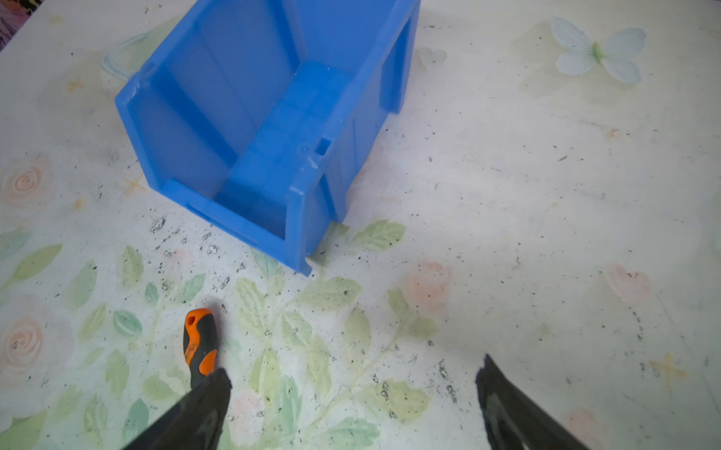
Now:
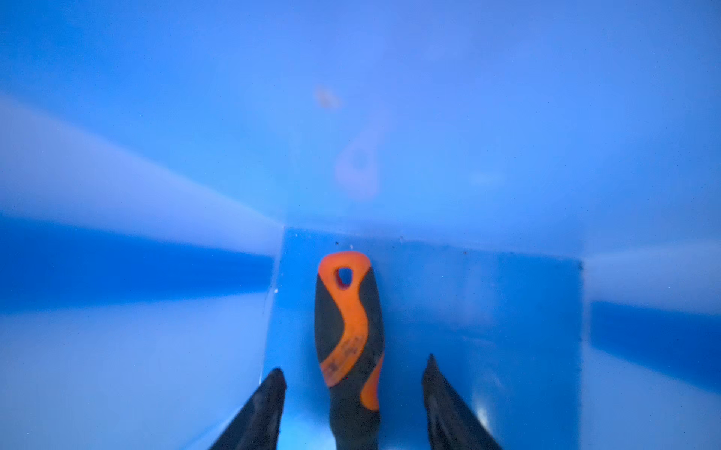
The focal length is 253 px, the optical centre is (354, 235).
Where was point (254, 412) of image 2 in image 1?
on the gripper
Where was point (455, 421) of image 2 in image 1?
on the gripper
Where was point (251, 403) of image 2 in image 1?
on the gripper
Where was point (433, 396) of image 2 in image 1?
on the gripper
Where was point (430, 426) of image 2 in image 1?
on the gripper
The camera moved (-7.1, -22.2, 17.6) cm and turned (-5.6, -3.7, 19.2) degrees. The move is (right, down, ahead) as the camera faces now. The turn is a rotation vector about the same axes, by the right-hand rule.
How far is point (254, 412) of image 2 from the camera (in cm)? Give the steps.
Same point in image 1: it moves with the camera, so can't triangulate
Depth by eye ~ 7.1 cm
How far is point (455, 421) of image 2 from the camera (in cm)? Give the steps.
Same point in image 1: it moves with the camera, so can't triangulate
Depth by eye ~ 6.7 cm
